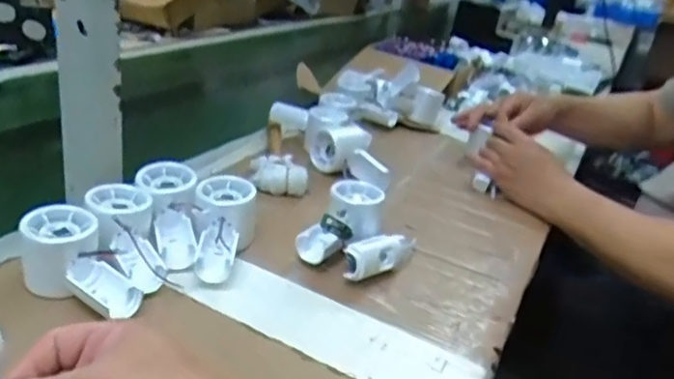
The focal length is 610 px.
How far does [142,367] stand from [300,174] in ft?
1.34

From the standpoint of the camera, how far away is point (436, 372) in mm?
493

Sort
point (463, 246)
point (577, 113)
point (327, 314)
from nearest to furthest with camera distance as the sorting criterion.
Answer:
1. point (327, 314)
2. point (463, 246)
3. point (577, 113)

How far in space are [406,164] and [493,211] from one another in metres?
0.15

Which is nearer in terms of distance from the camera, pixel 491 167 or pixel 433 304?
pixel 433 304

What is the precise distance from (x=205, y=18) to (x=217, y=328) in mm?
1179

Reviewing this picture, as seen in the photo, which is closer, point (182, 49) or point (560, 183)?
point (560, 183)

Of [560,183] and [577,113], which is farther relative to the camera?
[577,113]

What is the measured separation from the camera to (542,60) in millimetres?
1593

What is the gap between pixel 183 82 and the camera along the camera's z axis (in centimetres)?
144.7

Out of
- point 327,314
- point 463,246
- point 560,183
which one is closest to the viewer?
point 327,314

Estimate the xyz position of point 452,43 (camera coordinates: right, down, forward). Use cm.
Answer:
(25.5, -32.4, 134.0)

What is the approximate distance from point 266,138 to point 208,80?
623mm

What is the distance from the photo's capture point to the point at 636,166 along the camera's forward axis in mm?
2055

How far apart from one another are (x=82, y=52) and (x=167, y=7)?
85.2 centimetres

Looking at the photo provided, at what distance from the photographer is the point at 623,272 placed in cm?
68.3

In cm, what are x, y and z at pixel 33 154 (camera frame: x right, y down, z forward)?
(-50.2, -5.8, 100.1)

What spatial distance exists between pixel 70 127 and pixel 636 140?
94.8 cm

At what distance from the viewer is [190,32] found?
1491 millimetres

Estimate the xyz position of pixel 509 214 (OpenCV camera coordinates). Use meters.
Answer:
(0.228, 0.033, 0.802)

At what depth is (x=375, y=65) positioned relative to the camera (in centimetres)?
122.9

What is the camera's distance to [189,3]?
143.9 centimetres

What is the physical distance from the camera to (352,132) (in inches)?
31.60
